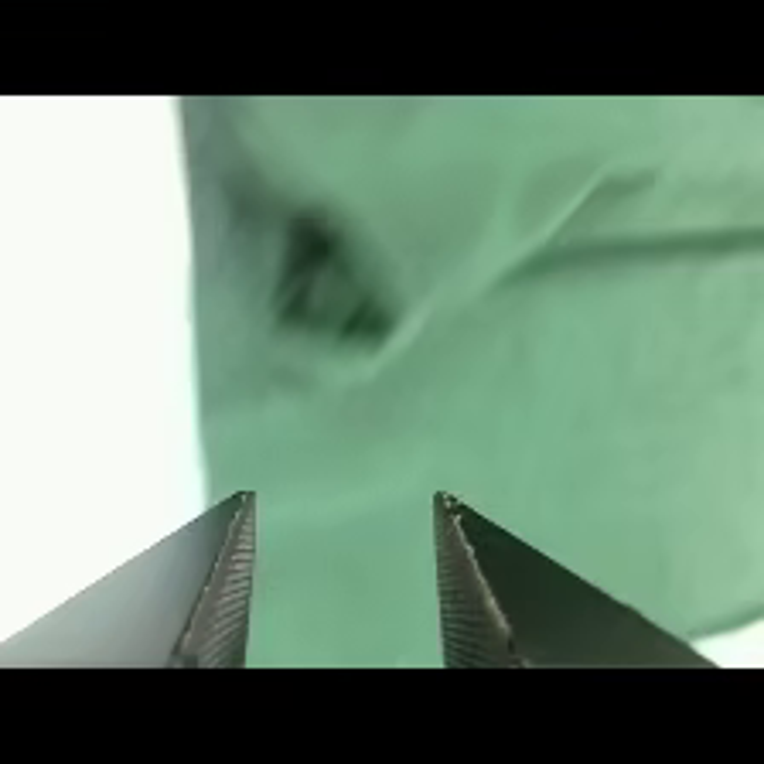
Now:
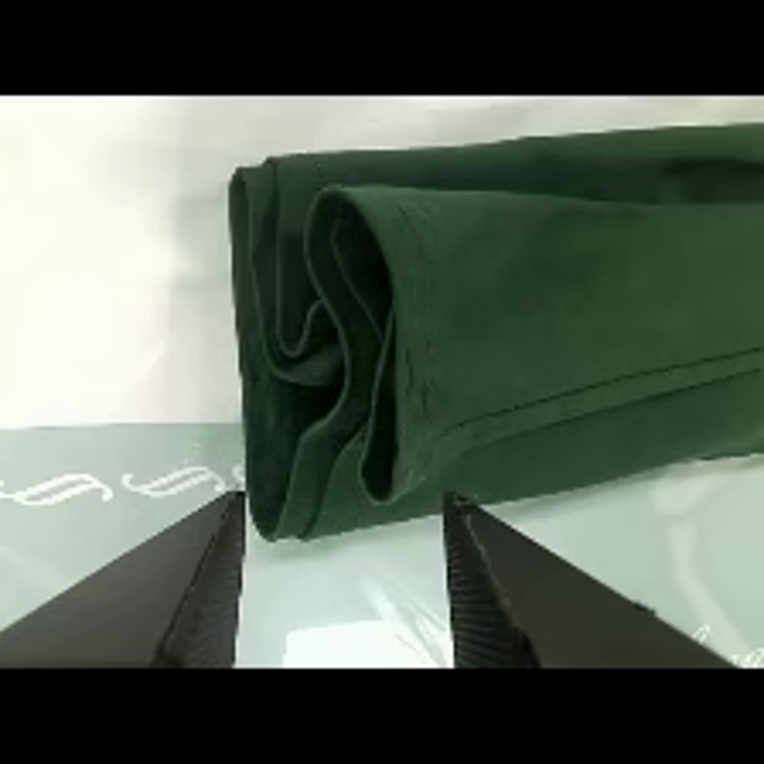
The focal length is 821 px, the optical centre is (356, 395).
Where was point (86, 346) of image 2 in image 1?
[89, 185]
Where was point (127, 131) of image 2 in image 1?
out of view
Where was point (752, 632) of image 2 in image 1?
out of view
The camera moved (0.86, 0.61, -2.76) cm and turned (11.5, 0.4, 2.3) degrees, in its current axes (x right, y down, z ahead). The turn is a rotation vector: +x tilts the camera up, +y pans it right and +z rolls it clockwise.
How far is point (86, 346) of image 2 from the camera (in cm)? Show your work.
In image 1: (89, 185)
Lens distortion: small
Corrected for the turn = (89, 185) rotated by (-11.5, -0.4, -2.3) degrees = (86, 364)
Disparity in y = 364 - 346 = 18 px
Pixels from centre = 364 - 395 = -31 px
Depth = (focal length · move down - pixels from centre · move ahead) / disparity = (821 · 0.61 - (-31) · (-2.76)) / 18 = (500.81 - 85.56) / 18 = 415.25 / 18 = 23.1 cm
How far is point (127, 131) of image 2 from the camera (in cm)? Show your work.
In image 1: out of view, so can't triangulate
Estimated depth ≈ 21.7 cm
